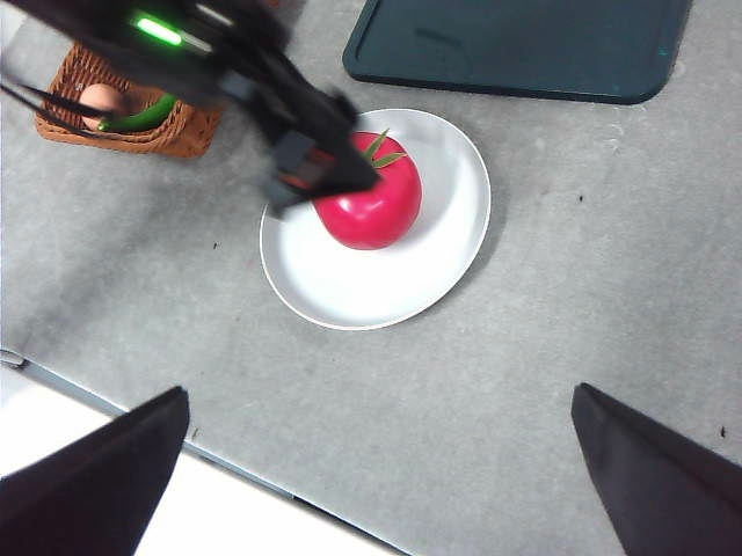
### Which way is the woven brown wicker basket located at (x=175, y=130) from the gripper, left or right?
left

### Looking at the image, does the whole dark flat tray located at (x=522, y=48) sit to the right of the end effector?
yep

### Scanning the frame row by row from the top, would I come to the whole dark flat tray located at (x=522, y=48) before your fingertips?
yep

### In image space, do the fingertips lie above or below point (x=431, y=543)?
above

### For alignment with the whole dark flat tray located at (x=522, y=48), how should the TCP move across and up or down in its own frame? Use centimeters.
right: 11.2, up: 9.1

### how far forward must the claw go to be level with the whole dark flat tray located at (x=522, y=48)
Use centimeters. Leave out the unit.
34.8

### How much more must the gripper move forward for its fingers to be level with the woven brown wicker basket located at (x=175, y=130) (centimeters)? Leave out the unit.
34.8

